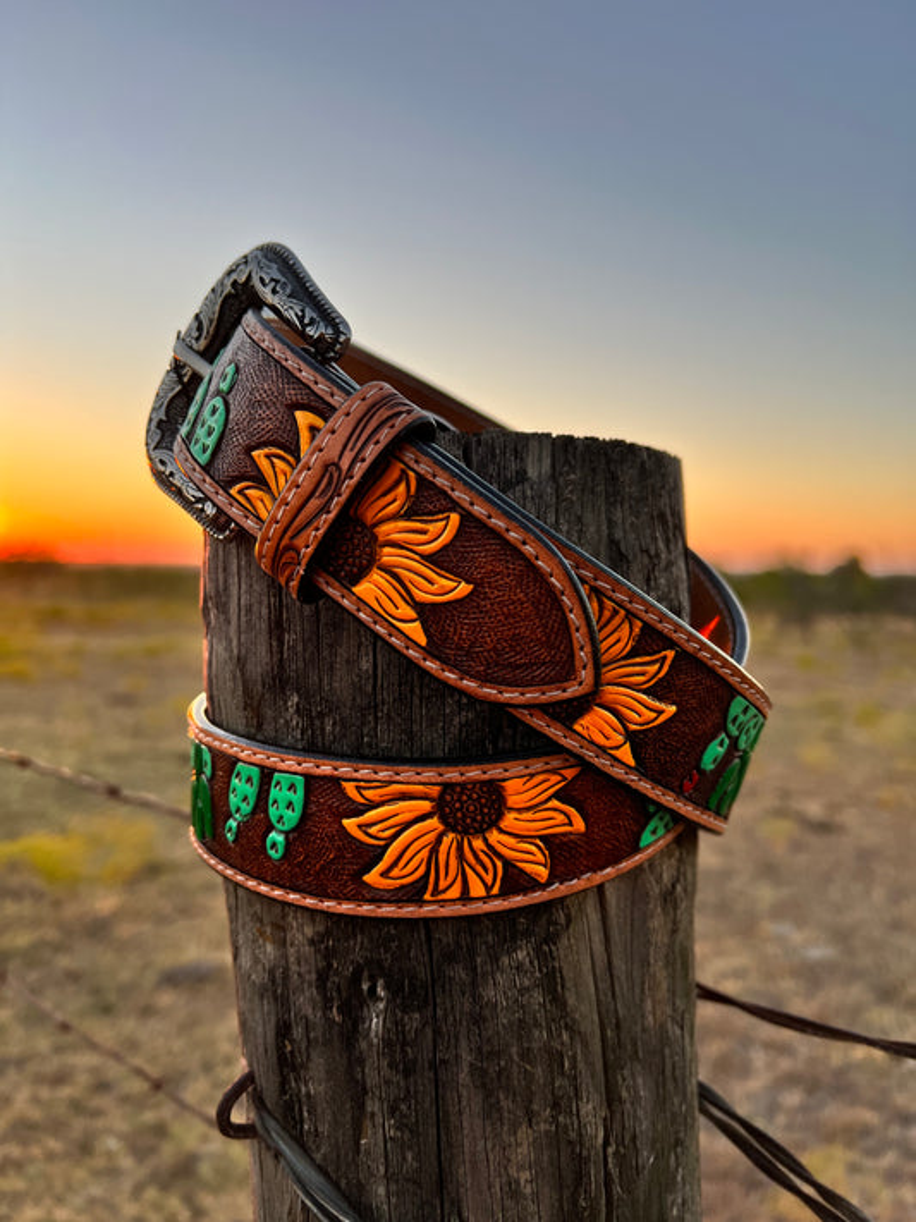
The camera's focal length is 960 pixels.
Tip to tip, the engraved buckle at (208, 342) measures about 6.4 cm.
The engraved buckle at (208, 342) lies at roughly 24.5 cm from the camera.
